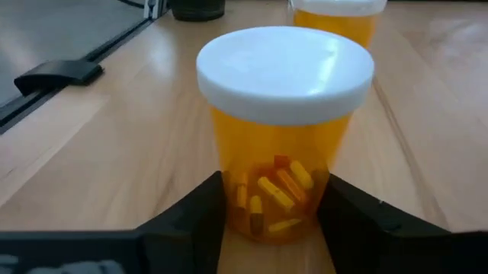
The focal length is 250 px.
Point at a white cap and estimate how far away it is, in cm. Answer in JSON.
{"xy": [285, 75], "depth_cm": 5.5}
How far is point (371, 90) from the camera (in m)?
0.17
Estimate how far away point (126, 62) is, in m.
0.20
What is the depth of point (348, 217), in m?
0.07
